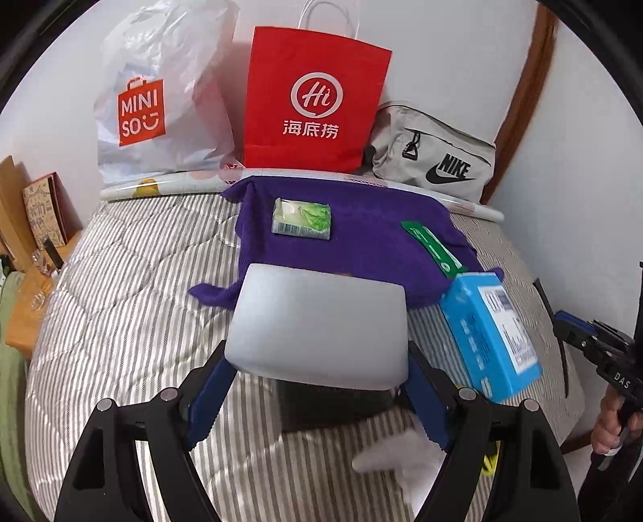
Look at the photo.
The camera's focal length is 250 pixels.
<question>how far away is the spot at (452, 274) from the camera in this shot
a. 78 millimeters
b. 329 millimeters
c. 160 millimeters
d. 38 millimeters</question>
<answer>b.</answer>
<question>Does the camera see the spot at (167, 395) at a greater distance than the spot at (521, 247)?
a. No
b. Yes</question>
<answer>a.</answer>
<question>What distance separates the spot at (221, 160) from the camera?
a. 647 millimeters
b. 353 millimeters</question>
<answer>b.</answer>
